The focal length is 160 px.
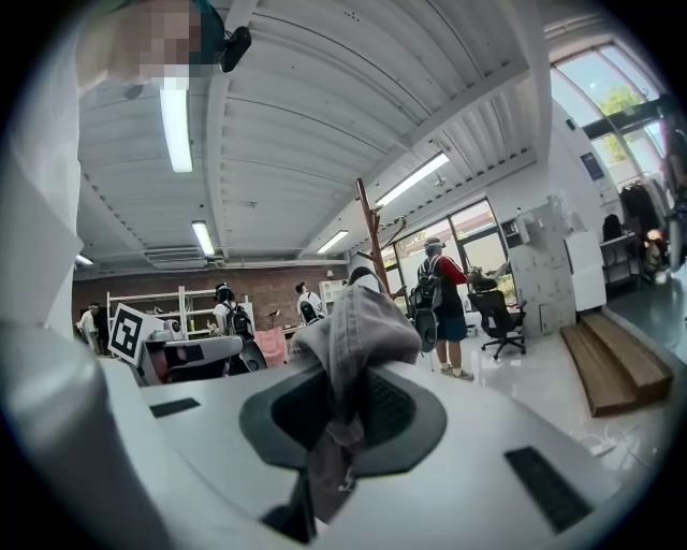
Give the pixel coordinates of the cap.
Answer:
(354, 322)

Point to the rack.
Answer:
(373, 242)

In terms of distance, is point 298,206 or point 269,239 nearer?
point 298,206

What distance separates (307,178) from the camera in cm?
218.9

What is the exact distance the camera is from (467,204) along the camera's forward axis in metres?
2.967

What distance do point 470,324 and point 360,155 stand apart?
3585 millimetres

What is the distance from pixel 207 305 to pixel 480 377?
18.442ft

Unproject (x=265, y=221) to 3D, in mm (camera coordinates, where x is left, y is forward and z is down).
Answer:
(1633, 3037, -1095)

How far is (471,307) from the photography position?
289.9 centimetres

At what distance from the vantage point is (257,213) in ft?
8.833

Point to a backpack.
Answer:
(426,292)

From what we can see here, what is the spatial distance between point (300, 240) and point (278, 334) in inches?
98.97

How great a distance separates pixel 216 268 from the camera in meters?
3.785

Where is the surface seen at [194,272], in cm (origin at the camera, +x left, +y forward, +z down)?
(418.1, 354.8, -8.3)

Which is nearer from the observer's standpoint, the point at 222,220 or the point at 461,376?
the point at 461,376

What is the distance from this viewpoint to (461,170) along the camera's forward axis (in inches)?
90.68

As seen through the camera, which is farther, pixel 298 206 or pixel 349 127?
pixel 298 206

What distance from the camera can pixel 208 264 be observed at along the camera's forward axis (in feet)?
12.079

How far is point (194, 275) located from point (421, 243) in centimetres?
631.7

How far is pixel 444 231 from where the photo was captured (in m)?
3.550
